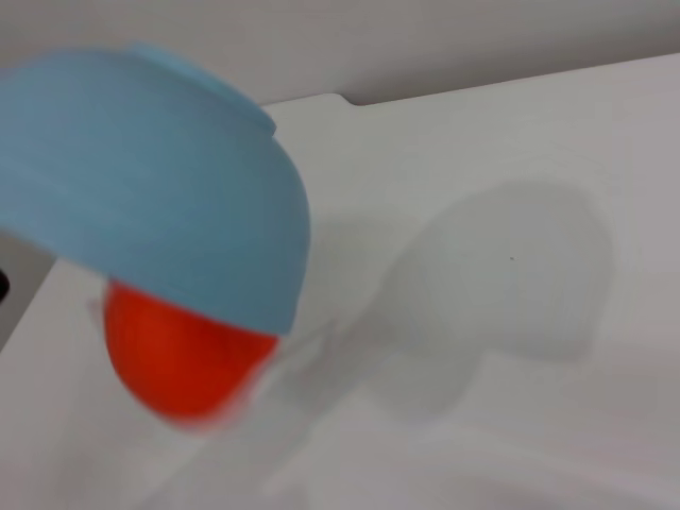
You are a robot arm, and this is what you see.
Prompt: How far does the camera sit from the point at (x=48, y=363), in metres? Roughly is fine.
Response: 0.71

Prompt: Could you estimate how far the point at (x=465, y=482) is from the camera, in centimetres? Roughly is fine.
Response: 34

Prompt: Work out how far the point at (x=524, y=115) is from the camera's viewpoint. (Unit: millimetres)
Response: 465

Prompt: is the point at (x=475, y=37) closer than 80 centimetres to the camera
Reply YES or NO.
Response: YES.

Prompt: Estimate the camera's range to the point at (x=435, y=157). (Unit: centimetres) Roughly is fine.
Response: 50

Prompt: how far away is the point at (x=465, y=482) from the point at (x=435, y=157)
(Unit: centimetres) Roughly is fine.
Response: 25

